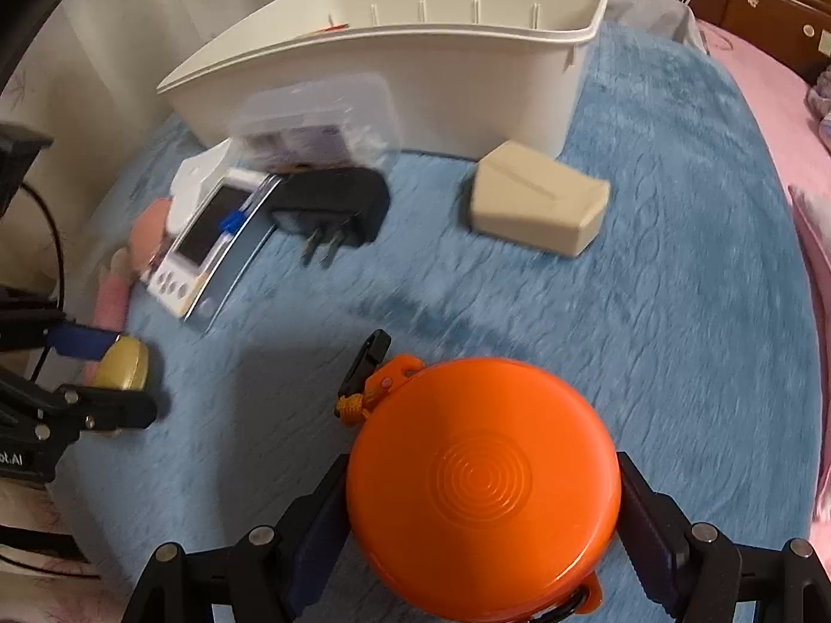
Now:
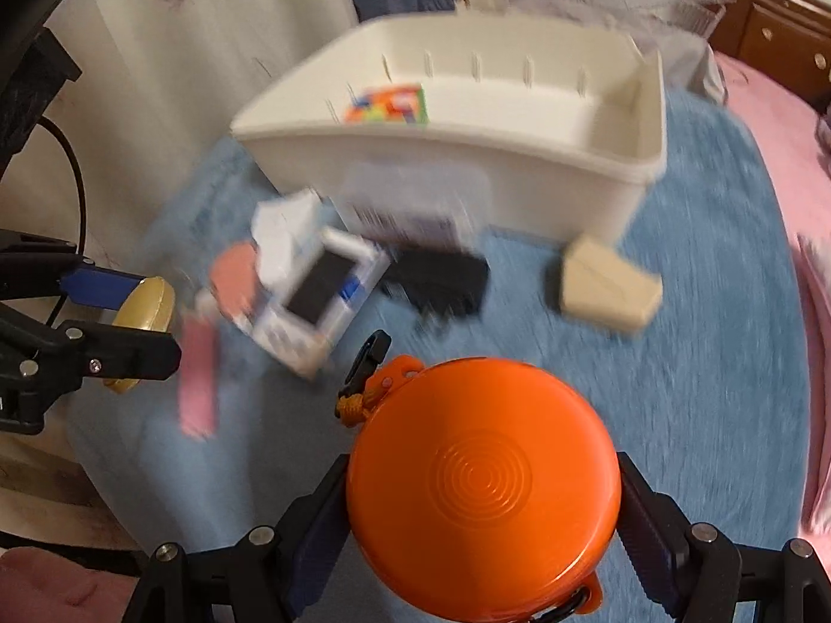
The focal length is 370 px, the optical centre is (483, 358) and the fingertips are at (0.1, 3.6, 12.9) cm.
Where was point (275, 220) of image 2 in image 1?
[191, 171]
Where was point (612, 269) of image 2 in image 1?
[540, 172]
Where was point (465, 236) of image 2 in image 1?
[361, 150]
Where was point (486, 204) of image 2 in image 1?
[389, 116]
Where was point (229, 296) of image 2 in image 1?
[142, 253]
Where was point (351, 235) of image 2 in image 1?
[251, 169]
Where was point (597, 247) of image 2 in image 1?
[520, 148]
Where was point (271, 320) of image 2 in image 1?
[164, 266]
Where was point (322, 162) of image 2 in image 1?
[232, 101]
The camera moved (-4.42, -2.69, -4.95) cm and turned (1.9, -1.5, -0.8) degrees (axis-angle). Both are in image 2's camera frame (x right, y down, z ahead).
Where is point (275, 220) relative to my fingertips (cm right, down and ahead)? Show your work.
Same point in image 1: (191, 171)
Lens distortion: too large to triangulate
Depth ≈ 23.7 cm
Right of the camera ≈ -16.0 cm
Down from the camera ≈ -10.6 cm
From the fingertips = (right, down, depth) - fingertips = (-16.0, -10.6, 23.7) - (0.1, 3.6, 12.9) = (-16.1, -14.2, 10.8) cm
Between the fingers? no
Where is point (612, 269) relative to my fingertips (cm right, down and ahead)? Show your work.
Same point in image 1: (540, 172)
Lens distortion: too large to triangulate
Depth ≈ 20.1 cm
Right of the camera ≈ 7.4 cm
Down from the camera ≈ -5.1 cm
From the fingertips = (right, down, depth) - fingertips = (7.4, -5.1, 20.1) - (0.1, 3.6, 12.9) = (7.3, -8.7, 7.2) cm
Between the fingers? no
